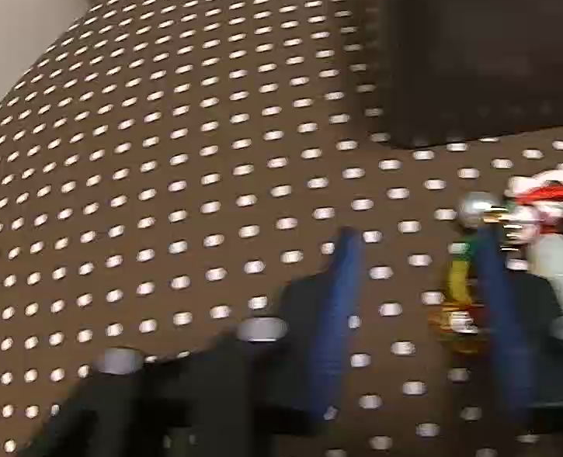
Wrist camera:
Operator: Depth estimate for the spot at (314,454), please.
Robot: 4.6 inches
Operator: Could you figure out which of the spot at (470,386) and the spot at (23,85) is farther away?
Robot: the spot at (23,85)
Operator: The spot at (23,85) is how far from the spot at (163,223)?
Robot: 5.0 inches
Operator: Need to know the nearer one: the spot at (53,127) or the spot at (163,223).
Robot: the spot at (163,223)
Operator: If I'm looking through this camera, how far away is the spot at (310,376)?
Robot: 3.1 inches
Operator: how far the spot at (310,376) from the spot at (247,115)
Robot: 4.6 inches
